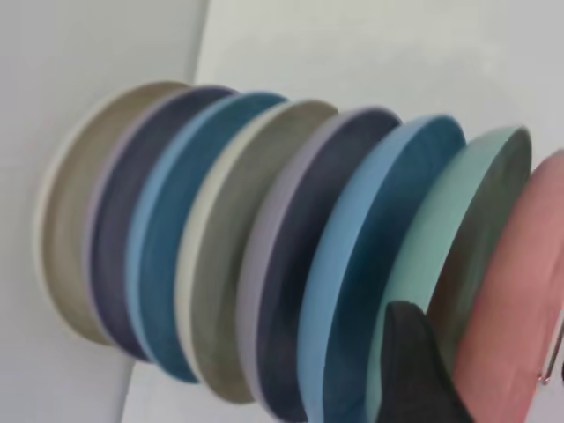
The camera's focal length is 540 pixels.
Operator: Is the distance from the camera to point (x=18, y=157) greater than the distance to point (x=130, y=195)?
Robot: yep
Operator: please estimate depth for point (x=478, y=52)
Robot: 41.4 cm
Operator: distance from camera to point (x=65, y=118)?
Robot: 49.9 cm
Operator: Camera-to-point (x=319, y=29) range?
Robot: 47.4 cm
